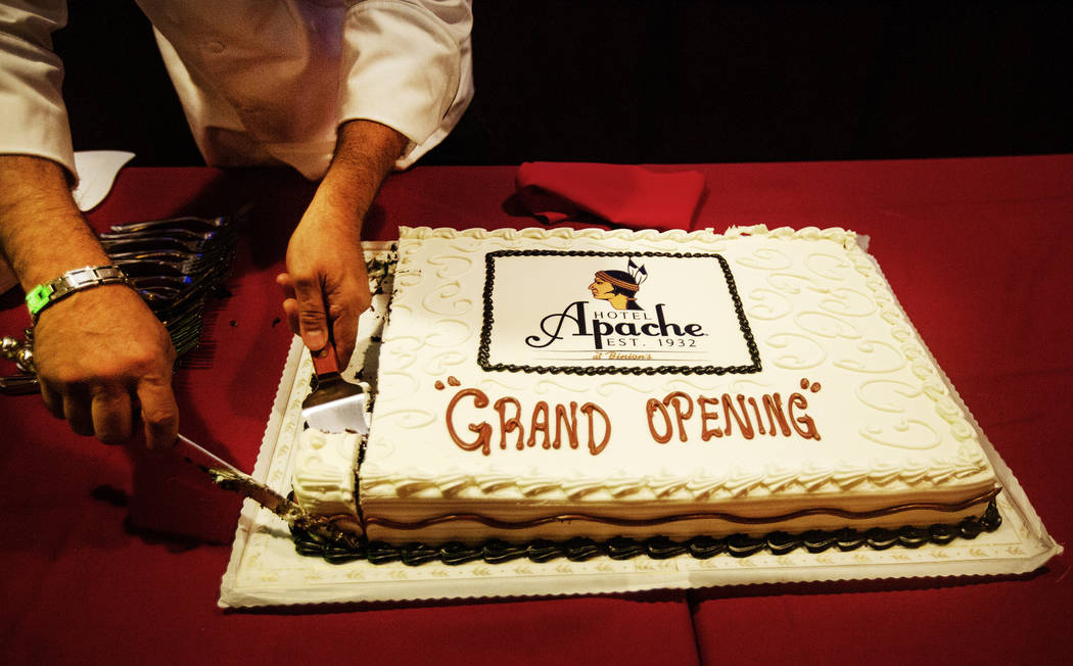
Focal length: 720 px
Please give distance of the knife at x=260, y=492 from the white frosted cake at x=650, y=392. (Unit: cm) A rough figure will do. 34 centimeters.
Please give distance of the spot at pixel x=667, y=188 from the red folded napkin at x=609, y=194. (Unit: cm) A rough figure will do. 8 centimeters.
Please give distance of the spot at pixel x=532, y=190 from the spot at pixel x=550, y=397. (Unit: cm) A rough figure will do. 37 centimeters.
As seen in the photo, which lies farther from the camera: the knife at x=260, y=492 or the red folded napkin at x=609, y=194? The red folded napkin.
